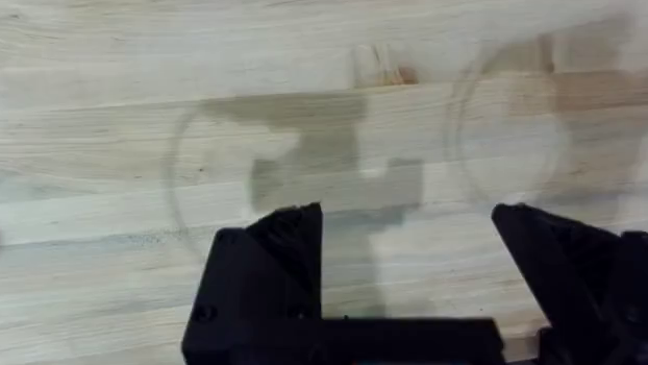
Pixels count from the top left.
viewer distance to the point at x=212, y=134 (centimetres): 41.6
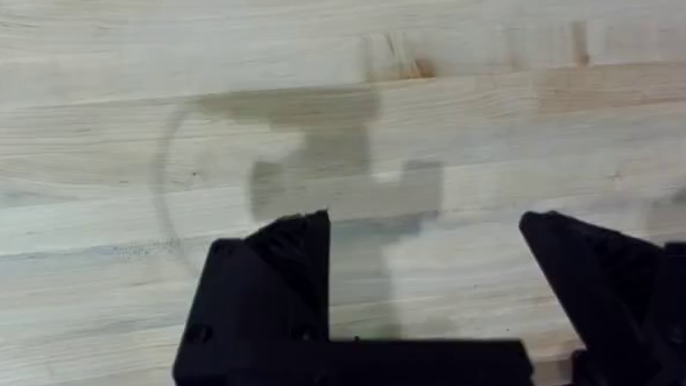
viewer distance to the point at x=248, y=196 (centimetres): 42.5
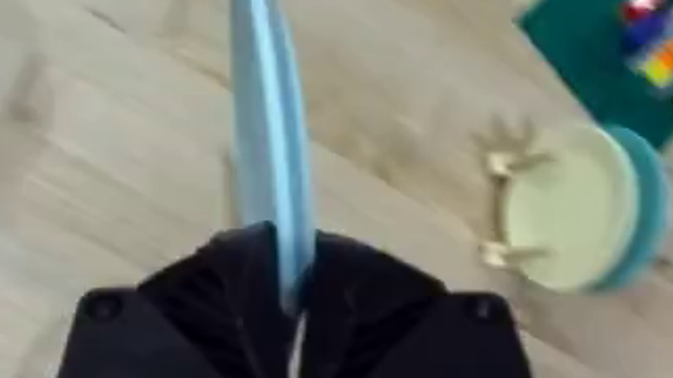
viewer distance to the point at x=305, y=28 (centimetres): 55.5
